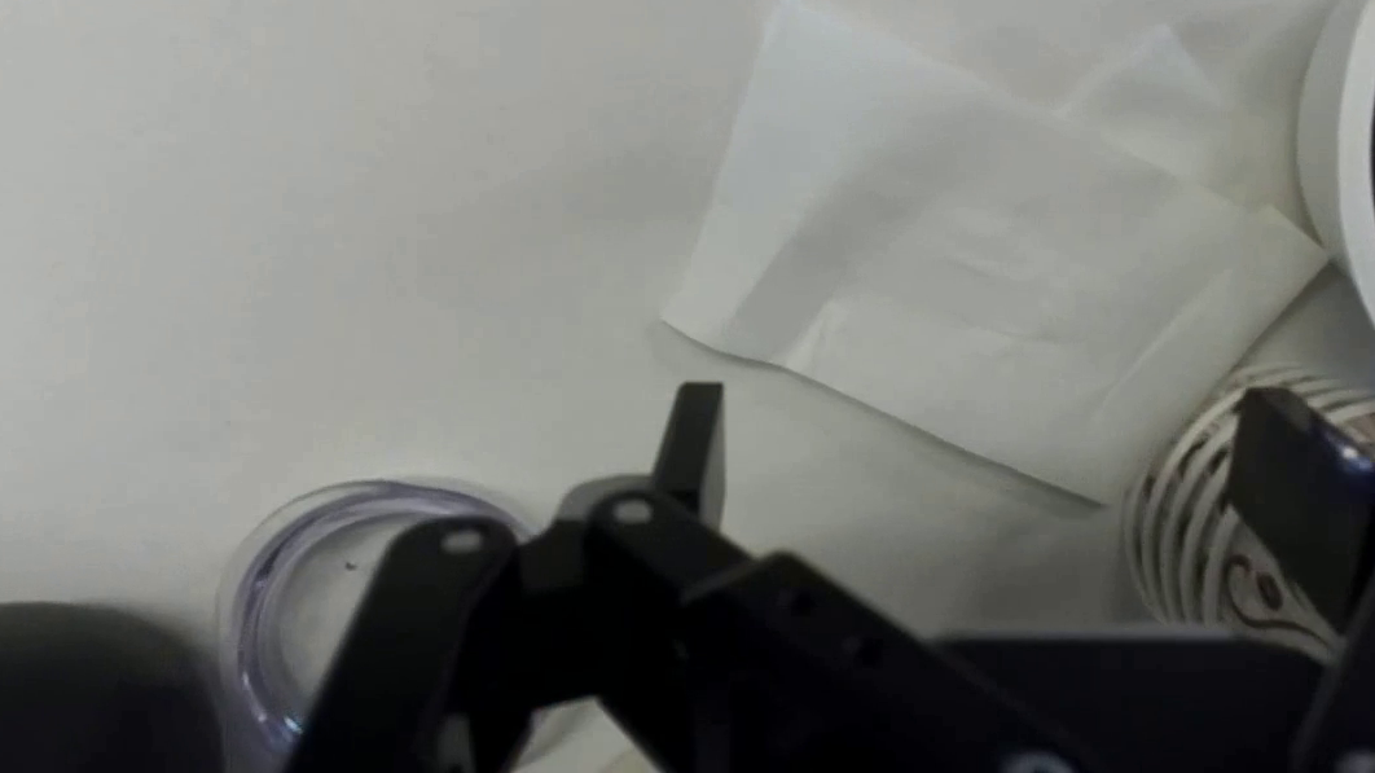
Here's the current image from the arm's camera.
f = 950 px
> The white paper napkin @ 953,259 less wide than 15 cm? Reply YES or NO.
YES
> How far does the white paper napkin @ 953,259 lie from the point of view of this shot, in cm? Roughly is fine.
24 cm
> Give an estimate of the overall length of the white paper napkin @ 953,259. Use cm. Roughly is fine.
14 cm
